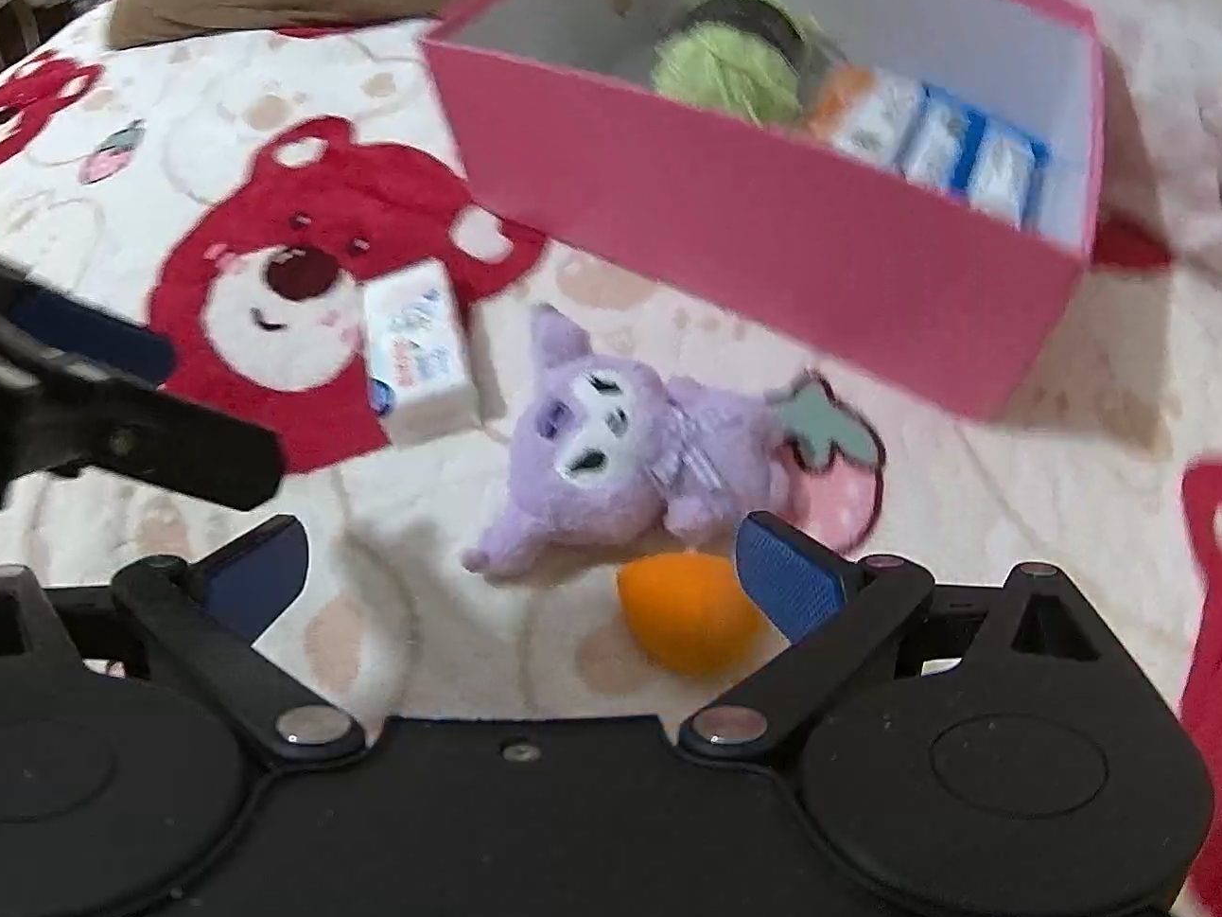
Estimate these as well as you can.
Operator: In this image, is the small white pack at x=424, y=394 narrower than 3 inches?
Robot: yes
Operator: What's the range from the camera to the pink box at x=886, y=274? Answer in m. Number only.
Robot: 0.232
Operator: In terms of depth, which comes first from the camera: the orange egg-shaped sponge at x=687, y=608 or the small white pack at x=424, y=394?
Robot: orange egg-shaped sponge
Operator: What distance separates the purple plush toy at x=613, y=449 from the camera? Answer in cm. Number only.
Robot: 24.4
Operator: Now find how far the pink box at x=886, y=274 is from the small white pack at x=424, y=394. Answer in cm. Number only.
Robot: 19.0
